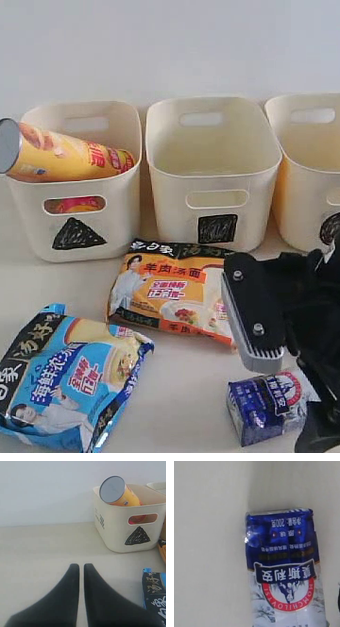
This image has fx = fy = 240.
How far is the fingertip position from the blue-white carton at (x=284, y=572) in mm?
About 47 mm
